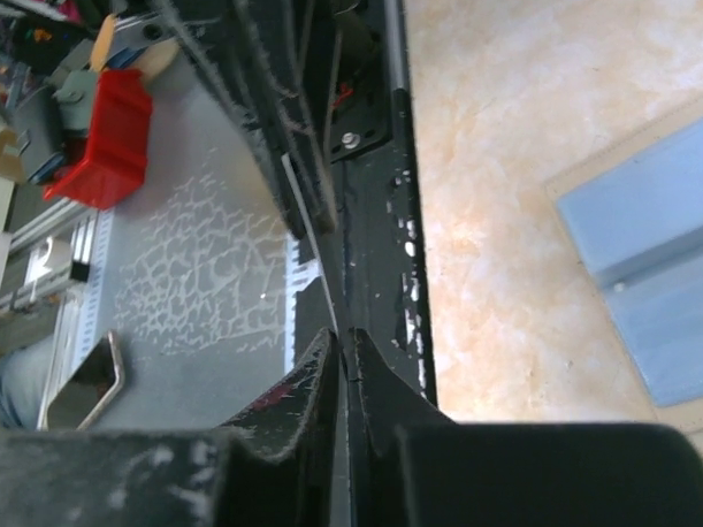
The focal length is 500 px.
<question>I'd like the distance from the camera to pixel column 147, row 221. Give it in cm. A rough figure will do. Tell me briefly.</question>
<answer>62 cm.</answer>
<question>I'd like the distance from the camera to pixel column 388, row 66. Give it in cm. A rough figure will do. Tell me briefly.</question>
<answer>43 cm.</answer>
<question>I'd like the distance from the camera to pixel column 14, row 253. Give it in cm. A rough figure will do. Tell me briefly.</question>
<answer>85 cm.</answer>
<question>I'd like the distance from the camera to pixel column 634, row 238. Give it in cm. A rough figure will do. Tell me briefly.</question>
<answer>27 cm.</answer>
<question>I'd like the distance from the camera to pixel column 465, row 312. Give it in cm. A rough figure will do. Tell me briefly.</question>
<answer>33 cm.</answer>
<question>I'd like the distance from the camera to pixel column 692, row 382. Give it in cm. A rough figure will do. Tell me briefly.</question>
<answer>23 cm.</answer>
